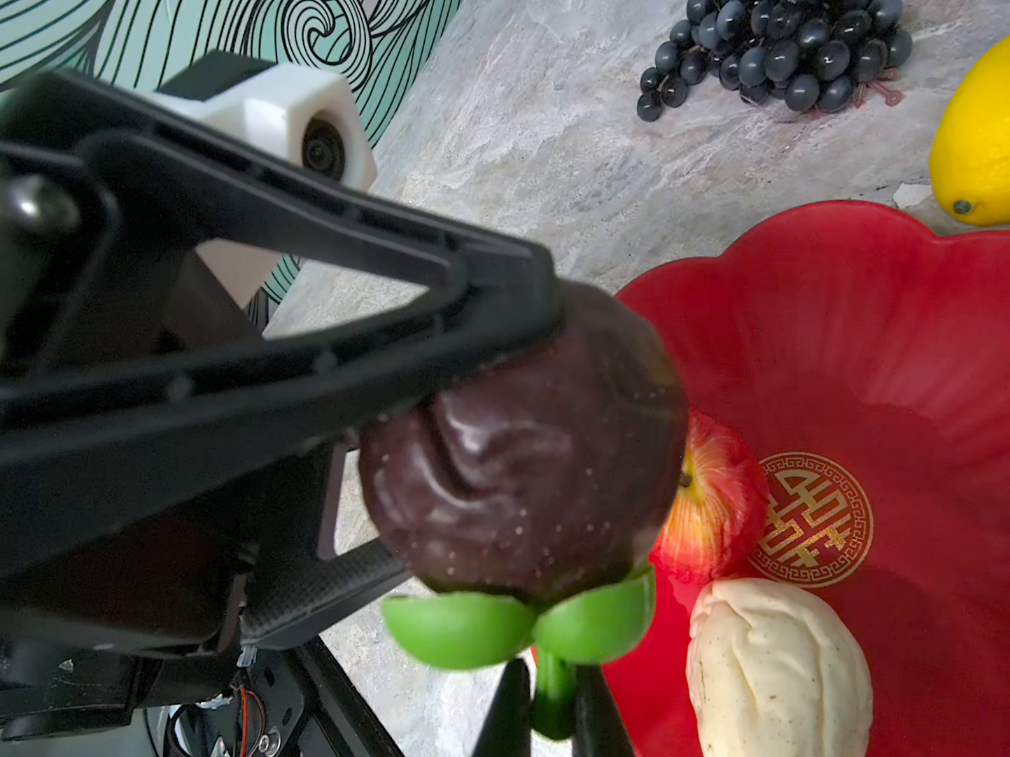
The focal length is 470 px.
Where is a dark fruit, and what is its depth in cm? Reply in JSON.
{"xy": [500, 473], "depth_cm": 6.8}
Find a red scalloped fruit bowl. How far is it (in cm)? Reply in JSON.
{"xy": [952, 389], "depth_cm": 20.4}
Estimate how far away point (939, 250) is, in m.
0.192
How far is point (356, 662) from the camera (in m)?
0.321
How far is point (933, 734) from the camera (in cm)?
17.2
